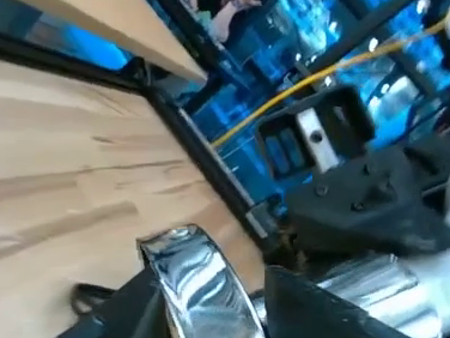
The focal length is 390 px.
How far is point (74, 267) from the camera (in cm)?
29.4
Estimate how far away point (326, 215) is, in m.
0.15
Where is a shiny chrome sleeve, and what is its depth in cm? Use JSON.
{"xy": [214, 327], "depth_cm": 9.2}
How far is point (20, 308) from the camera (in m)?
0.24
